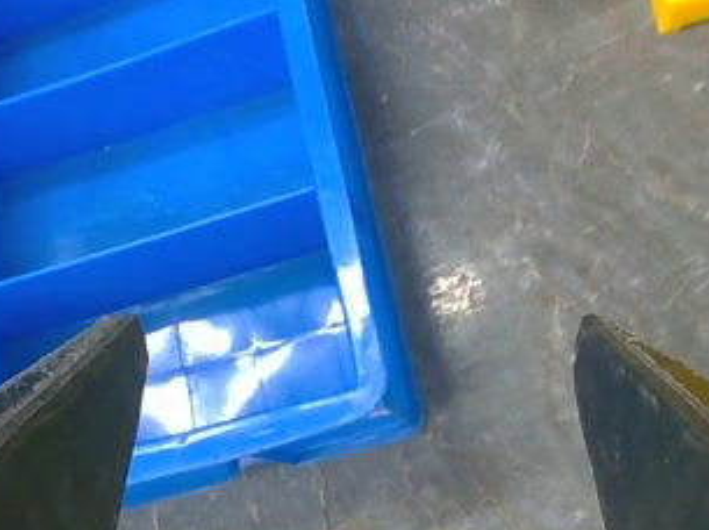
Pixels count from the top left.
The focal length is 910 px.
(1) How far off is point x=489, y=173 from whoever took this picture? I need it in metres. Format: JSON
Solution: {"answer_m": 0.385}
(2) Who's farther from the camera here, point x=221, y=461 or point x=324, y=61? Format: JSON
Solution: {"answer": "point x=324, y=61"}
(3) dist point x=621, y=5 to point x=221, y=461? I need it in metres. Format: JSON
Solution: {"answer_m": 0.259}
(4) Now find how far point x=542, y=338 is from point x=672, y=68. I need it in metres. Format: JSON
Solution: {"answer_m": 0.128}
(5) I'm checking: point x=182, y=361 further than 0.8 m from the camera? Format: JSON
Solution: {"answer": false}
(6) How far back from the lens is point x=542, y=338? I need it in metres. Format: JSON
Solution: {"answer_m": 0.358}
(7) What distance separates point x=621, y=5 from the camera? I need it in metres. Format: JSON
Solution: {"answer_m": 0.392}
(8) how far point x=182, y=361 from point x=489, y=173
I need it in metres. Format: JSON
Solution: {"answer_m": 0.153}
